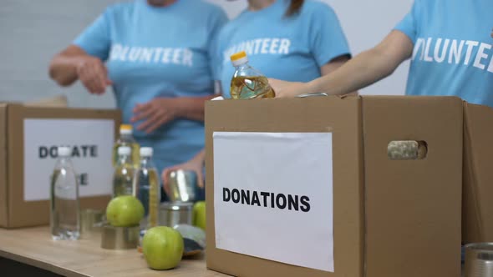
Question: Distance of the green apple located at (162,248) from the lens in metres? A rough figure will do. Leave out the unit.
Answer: 1.8

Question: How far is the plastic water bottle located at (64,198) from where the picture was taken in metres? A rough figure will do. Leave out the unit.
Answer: 2.2

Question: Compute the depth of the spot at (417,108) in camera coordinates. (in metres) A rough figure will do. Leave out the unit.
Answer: 1.6

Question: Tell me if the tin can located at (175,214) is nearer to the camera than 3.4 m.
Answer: yep

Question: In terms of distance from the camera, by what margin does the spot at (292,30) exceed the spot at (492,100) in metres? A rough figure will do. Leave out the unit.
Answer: 0.4

